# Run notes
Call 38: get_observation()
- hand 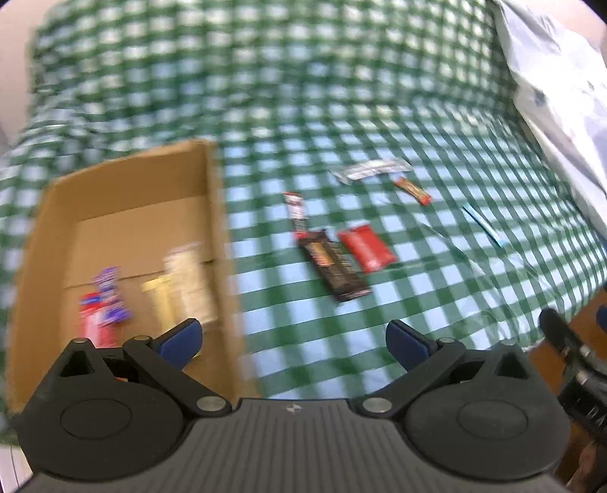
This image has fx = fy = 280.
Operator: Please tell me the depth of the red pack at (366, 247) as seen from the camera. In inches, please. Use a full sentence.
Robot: The camera is separated from the red pack at (366, 247) by 16.5 inches.
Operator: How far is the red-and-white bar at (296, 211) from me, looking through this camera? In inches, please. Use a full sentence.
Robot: Along the camera's viewing axis, the red-and-white bar at (296, 211) is 18.0 inches out.
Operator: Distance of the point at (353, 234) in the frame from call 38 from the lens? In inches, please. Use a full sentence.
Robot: Along the camera's viewing axis, the point at (353, 234) in the frame from call 38 is 17.0 inches out.
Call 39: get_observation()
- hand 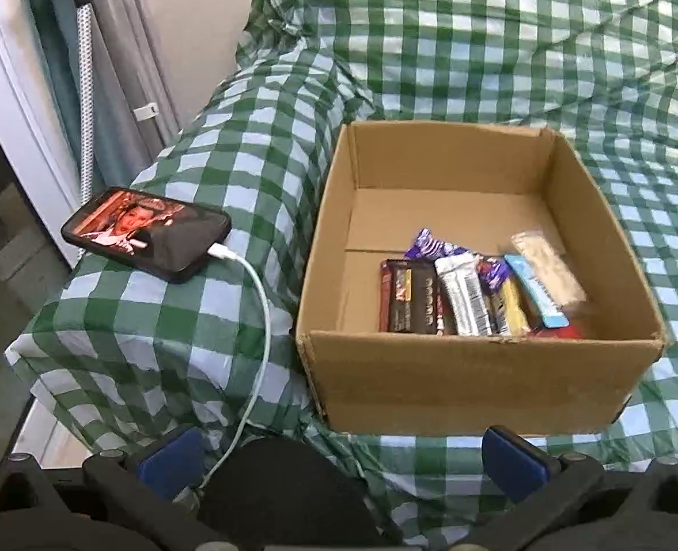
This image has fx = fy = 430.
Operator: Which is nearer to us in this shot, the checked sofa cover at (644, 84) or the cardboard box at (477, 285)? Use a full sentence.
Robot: Of the checked sofa cover at (644, 84) and the cardboard box at (477, 285), the shallower in depth is the cardboard box.
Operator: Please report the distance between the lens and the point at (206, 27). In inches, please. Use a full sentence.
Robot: The point at (206, 27) sits 35.3 inches from the camera.
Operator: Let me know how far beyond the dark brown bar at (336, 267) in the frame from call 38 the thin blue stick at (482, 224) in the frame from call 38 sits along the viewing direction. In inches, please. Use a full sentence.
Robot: The distance from the camera to the thin blue stick at (482, 224) in the frame from call 38 exceeds that to the dark brown bar at (336, 267) in the frame from call 38 by 2.6 inches.
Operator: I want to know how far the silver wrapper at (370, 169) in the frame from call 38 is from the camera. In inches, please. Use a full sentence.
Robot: The silver wrapper at (370, 169) in the frame from call 38 sits 20.2 inches from the camera.
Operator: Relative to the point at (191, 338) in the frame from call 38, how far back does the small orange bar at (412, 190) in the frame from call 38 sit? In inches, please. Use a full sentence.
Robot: The depth of the small orange bar at (412, 190) in the frame from call 38 exceeds that of the point at (191, 338) in the frame from call 38 by 14.4 inches.
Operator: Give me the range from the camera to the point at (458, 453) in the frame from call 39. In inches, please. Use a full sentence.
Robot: The image puts the point at (458, 453) in the frame from call 39 at a depth of 13.5 inches.
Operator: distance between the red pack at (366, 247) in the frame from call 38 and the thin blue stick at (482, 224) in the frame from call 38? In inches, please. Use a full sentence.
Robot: The distance separating the red pack at (366, 247) in the frame from call 38 and the thin blue stick at (482, 224) in the frame from call 38 is roughly 10.2 inches.
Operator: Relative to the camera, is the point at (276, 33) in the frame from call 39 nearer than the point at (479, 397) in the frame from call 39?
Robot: No.
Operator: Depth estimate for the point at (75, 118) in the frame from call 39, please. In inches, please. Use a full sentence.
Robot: Looking through the camera, the point at (75, 118) in the frame from call 39 is about 30.0 inches away.
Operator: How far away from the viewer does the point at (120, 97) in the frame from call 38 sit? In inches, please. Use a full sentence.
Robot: The z-distance from the camera to the point at (120, 97) in the frame from call 38 is 18.4 inches.
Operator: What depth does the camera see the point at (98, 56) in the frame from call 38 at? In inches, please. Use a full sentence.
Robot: The distance between the lens and the point at (98, 56) in the frame from call 38 is 15.0 inches.
